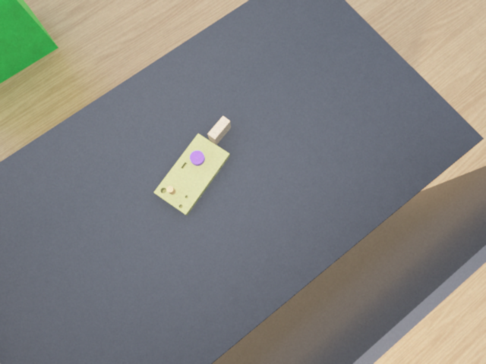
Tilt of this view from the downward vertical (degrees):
13
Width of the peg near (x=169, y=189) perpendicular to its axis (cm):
2
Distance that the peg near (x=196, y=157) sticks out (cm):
2
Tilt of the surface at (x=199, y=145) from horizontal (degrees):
0
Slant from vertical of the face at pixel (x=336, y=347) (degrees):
0
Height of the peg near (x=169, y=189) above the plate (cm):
3
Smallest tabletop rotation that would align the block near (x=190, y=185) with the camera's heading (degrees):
36
